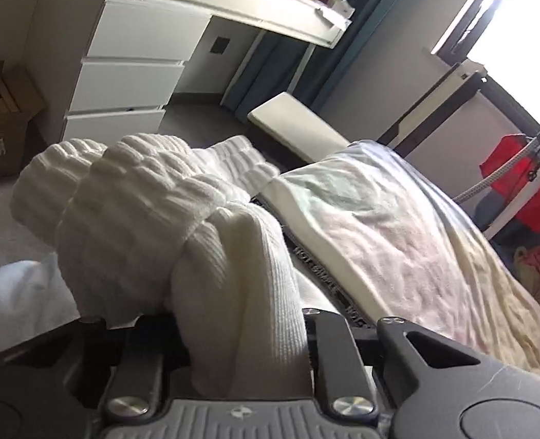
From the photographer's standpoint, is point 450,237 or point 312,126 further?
point 312,126

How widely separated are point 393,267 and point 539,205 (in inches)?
42.26

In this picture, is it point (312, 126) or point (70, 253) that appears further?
point (312, 126)

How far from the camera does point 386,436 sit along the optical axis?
57mm

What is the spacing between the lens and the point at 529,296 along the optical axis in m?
0.641

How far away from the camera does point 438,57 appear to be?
1648 millimetres

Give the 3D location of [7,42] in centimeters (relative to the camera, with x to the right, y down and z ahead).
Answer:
(-85.3, -57.4, 93.7)

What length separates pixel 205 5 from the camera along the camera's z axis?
979 mm

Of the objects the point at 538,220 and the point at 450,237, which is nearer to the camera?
the point at 450,237

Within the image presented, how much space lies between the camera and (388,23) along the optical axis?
1.715 metres

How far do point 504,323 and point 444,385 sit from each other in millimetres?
617

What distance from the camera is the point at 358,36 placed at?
168.5 cm

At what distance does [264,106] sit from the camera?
1.246 m

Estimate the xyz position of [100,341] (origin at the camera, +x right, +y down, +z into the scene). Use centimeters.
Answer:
(-4.1, 3.0, 8.4)

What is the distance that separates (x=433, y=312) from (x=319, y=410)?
415 millimetres

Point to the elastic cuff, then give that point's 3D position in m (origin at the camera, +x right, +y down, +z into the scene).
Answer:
(146, 195), at (-0.032, -0.006, 0.097)

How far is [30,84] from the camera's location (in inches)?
38.94

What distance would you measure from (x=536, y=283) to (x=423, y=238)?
1120mm
